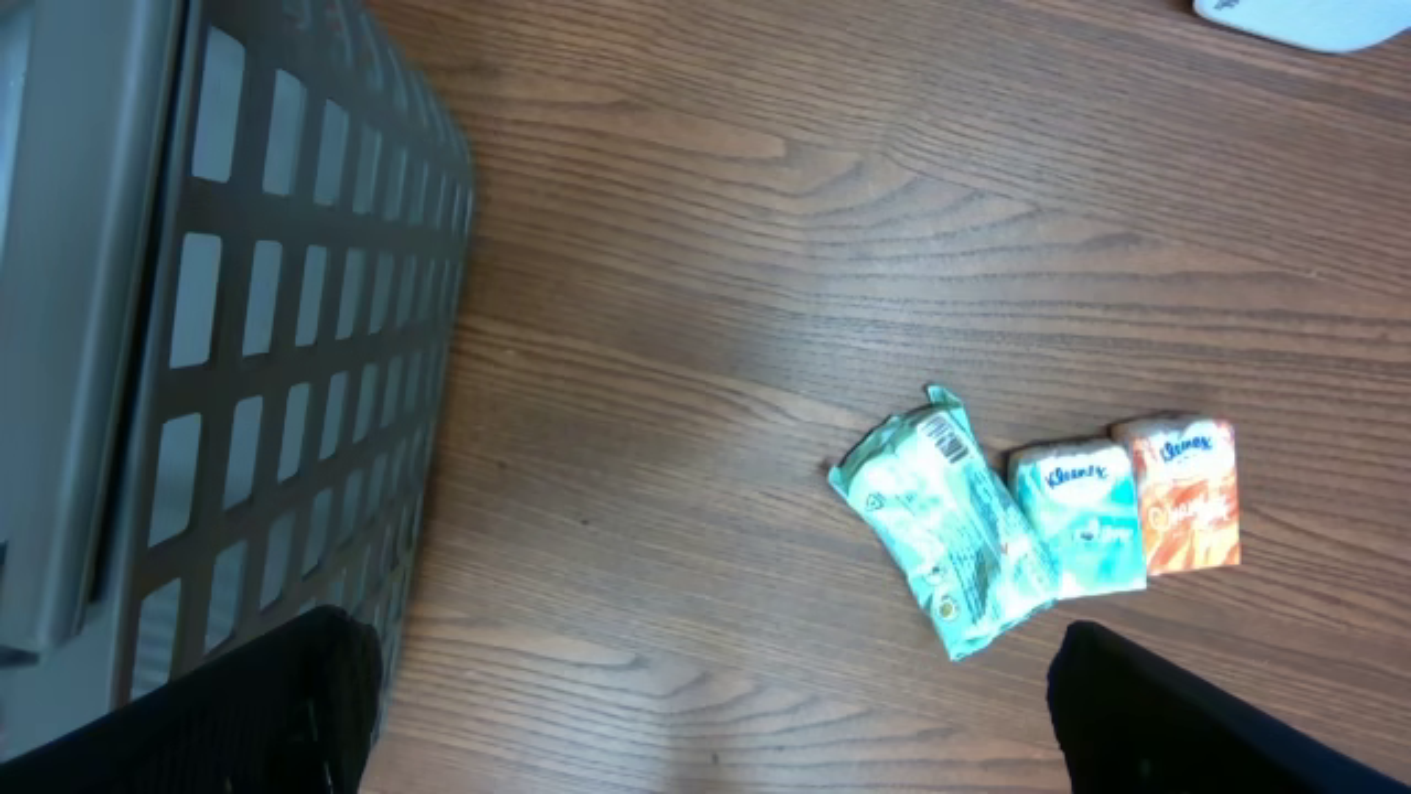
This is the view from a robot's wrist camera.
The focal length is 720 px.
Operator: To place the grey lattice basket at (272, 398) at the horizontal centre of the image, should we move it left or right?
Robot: right
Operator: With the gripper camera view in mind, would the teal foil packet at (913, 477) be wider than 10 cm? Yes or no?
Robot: no
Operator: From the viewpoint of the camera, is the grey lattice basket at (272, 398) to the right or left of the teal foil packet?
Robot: left
